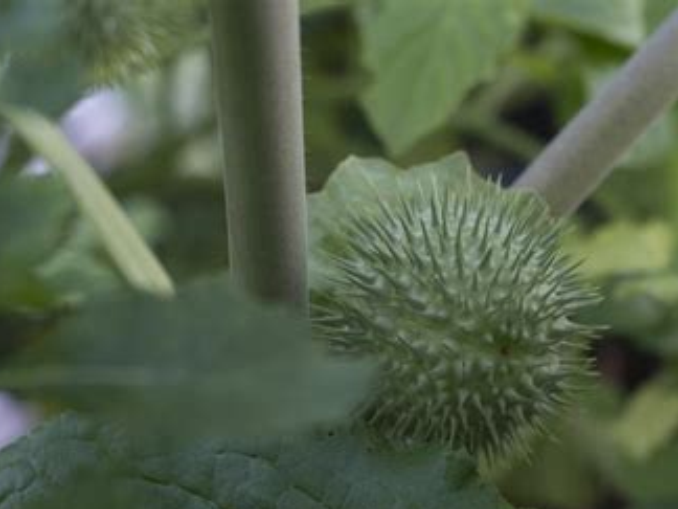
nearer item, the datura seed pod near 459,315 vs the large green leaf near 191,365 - the large green leaf
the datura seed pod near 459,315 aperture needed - 3.9 centimetres
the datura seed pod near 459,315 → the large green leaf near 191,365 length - 12.2 centimetres
